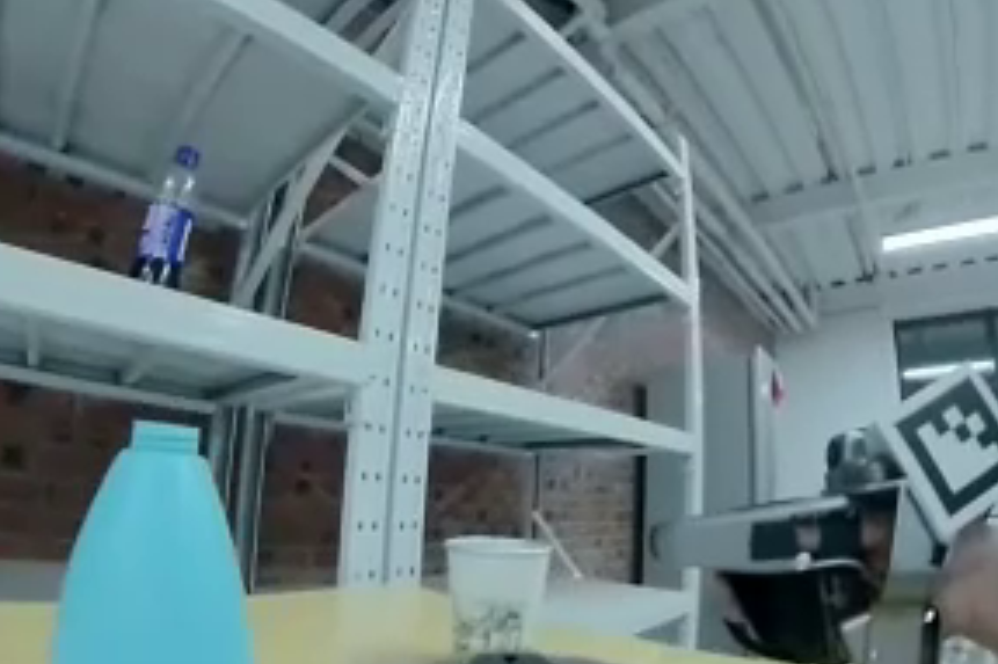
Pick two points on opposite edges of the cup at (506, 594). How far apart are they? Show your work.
Real size ≈ 6.1 cm
Endpoints: (450, 594), (544, 594)
Apparent size = 544 - 450 = 94 px
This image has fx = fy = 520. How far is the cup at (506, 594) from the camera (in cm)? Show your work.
Depth = focal length * real size / apparent size = 520 * 6.1 / 94 = 33.7 cm
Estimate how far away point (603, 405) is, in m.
2.29
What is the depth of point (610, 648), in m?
0.41
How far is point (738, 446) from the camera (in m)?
2.10
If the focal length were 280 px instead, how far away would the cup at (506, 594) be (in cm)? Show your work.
Depth = focal length * real size / apparent size = 280 * 6.1 / 94 = 18.2 cm
